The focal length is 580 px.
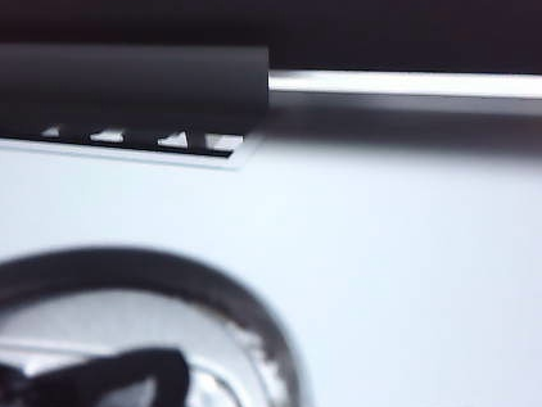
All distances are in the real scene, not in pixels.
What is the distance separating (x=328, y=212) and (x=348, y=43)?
0.18m

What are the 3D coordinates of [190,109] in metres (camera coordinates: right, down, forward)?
(-0.069, -0.081, 0.502)

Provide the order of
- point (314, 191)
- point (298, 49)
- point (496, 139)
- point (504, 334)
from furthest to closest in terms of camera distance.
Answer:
point (298, 49) → point (496, 139) → point (314, 191) → point (504, 334)

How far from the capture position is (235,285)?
0.951ft

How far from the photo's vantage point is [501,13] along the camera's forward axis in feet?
1.37

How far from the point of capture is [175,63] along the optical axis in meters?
0.49

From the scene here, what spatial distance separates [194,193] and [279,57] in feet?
0.55

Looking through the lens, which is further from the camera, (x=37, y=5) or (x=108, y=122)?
(x=37, y=5)

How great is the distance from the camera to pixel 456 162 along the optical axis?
15.20 inches

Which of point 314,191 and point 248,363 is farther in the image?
point 314,191

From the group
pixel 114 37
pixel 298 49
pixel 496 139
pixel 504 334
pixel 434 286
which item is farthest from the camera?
pixel 114 37

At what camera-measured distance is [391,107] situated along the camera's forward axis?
0.47 meters

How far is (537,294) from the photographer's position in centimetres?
27.1

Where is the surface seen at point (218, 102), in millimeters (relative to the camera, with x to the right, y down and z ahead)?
(-44, -86, 494)

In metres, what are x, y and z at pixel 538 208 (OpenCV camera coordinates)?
(0.149, 0.003, 0.331)

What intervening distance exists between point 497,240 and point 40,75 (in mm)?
431

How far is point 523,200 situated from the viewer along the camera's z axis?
33.9 centimetres

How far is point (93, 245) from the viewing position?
1.096ft

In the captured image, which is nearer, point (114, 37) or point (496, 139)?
point (496, 139)

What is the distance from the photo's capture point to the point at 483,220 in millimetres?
326

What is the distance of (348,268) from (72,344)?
0.462 ft

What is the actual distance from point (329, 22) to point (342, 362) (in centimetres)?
29.9

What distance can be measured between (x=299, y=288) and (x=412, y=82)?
251 mm
